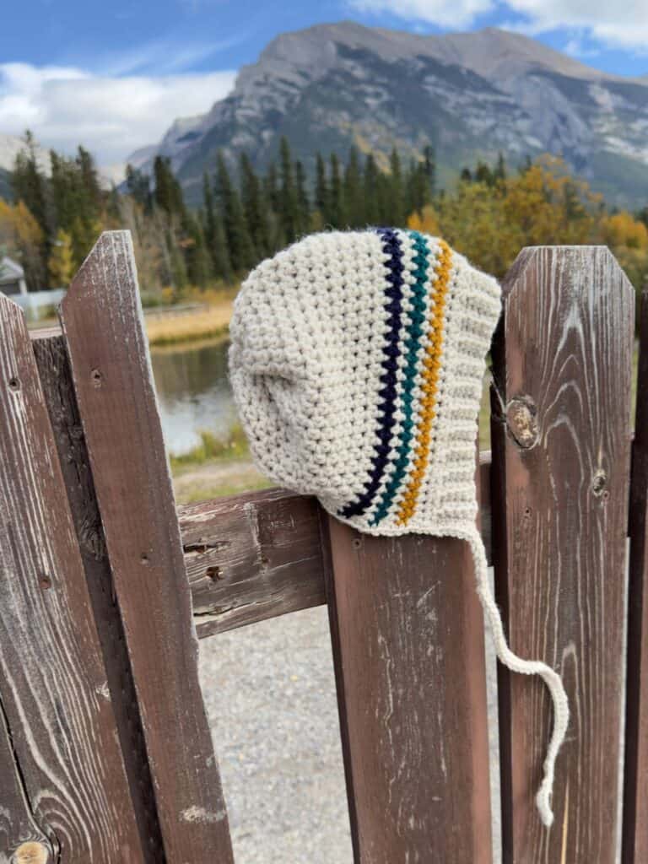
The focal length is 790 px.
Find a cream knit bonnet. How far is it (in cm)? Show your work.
Location: (376, 392)
Opposite edges: (308, 237), (549, 824)
Size in pixels = sqrt((549 - 308)^2 + (824 - 237)^2) = 635 px
Actual size ≈ 36.9 cm
Distance = focal length * actual size / size in pixels = 790 * 36.9 / 635 = 45.9 cm
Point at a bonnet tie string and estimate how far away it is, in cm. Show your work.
Location: (524, 669)
Opposite edges: (474, 529), (552, 822)
Size in pixels = sqrt((552 - 474)^2 + (822 - 529)^2) = 303 px
Actual size ≈ 21.2 cm
Distance = focal length * actual size / size in pixels = 790 * 21.2 / 303 = 55.3 cm
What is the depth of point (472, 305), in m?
0.48
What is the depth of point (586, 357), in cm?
54.0
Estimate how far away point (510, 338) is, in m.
0.51
